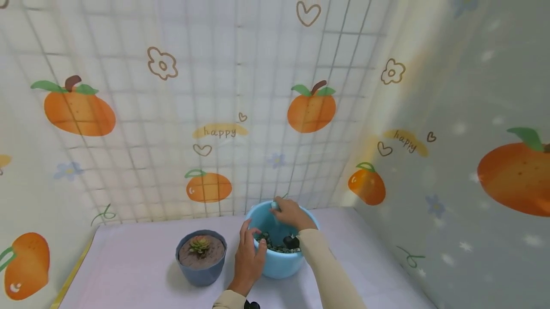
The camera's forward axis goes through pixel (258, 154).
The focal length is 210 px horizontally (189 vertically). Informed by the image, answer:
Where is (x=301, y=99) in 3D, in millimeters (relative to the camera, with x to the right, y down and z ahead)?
(118, -170, 590)

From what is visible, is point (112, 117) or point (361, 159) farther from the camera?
point (361, 159)

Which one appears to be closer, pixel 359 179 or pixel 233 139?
pixel 233 139

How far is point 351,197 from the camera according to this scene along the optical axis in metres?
0.913

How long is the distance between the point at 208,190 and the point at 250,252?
1.030 feet

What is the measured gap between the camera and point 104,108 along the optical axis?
53.2 cm

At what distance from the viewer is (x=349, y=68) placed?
57.0 cm

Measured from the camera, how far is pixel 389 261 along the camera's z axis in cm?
71.2

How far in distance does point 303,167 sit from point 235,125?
0.299 metres

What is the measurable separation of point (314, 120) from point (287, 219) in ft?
1.073

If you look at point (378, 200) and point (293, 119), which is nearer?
point (293, 119)

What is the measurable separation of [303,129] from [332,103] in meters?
0.115

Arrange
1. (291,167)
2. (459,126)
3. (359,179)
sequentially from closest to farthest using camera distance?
1. (459,126)
2. (291,167)
3. (359,179)

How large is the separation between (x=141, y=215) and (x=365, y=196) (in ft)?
2.796

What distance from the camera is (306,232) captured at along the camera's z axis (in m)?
0.505

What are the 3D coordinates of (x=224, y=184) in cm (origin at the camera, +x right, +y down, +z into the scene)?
(-12.1, 11.6, 75.6)

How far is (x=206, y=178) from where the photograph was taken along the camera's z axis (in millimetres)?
724

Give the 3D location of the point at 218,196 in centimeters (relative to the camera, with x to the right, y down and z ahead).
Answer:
(-14.9, 17.3, 79.2)

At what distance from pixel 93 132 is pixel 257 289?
0.681 meters

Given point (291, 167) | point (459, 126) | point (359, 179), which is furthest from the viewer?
point (359, 179)

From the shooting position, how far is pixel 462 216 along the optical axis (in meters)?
0.503

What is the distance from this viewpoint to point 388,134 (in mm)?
692

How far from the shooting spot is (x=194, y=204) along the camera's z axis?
79.9cm
